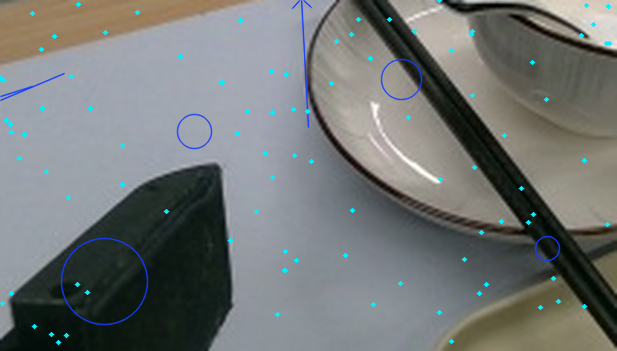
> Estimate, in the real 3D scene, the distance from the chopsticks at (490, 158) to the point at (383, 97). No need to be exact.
79 mm
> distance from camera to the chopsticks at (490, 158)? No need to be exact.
201 mm
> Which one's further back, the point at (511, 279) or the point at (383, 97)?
the point at (383, 97)
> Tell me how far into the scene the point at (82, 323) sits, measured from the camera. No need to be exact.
65 mm
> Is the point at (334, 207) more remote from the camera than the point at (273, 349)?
yes
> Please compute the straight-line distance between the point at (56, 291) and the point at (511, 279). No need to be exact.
174 mm
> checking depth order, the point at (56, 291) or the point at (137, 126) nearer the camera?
the point at (56, 291)
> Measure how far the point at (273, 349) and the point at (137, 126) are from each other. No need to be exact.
130 mm
